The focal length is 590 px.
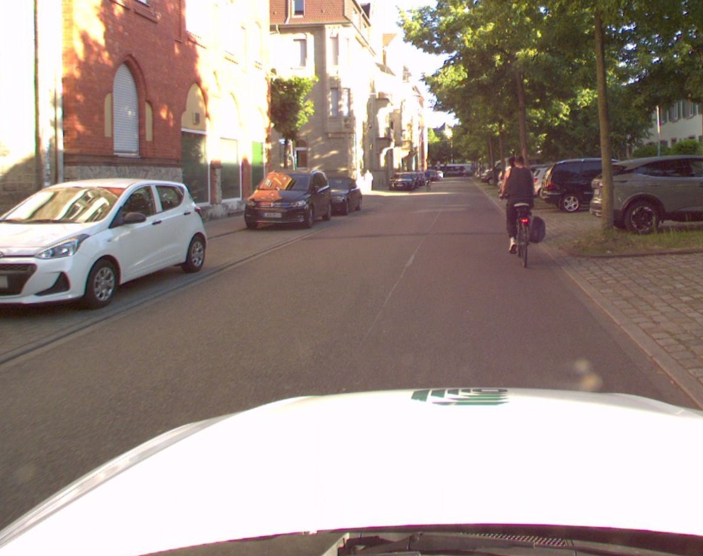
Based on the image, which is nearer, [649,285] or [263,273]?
[649,285]

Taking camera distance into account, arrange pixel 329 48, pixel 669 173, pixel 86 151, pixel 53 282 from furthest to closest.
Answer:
pixel 329 48 > pixel 86 151 > pixel 669 173 > pixel 53 282

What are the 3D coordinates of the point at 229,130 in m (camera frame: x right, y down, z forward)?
(-4.19, -5.10, 21.06)

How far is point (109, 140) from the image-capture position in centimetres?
1384

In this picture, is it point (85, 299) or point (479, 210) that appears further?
point (479, 210)

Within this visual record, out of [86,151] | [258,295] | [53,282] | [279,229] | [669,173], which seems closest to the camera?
[53,282]

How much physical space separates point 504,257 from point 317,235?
6267 mm

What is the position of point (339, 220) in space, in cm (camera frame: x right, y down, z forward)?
(-33, -187, 1958)

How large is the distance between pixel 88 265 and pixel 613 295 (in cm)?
598

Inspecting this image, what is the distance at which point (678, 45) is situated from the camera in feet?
55.6

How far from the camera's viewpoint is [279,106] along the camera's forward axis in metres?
29.7

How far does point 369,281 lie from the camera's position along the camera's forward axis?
26.9 feet

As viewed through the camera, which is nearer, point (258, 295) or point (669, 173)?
point (258, 295)

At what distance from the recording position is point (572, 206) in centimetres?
1856

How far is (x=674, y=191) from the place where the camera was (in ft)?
36.7

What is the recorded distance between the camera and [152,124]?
15.5 meters

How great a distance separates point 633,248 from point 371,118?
4320 cm

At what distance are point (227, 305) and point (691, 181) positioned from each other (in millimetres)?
9419

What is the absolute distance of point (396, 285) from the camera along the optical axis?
7.65 m

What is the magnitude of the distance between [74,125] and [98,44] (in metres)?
1.94

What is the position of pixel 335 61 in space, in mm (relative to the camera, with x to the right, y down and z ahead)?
(-1149, -14875, 40203)

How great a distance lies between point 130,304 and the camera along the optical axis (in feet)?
26.1

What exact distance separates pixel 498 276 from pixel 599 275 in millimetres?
1365
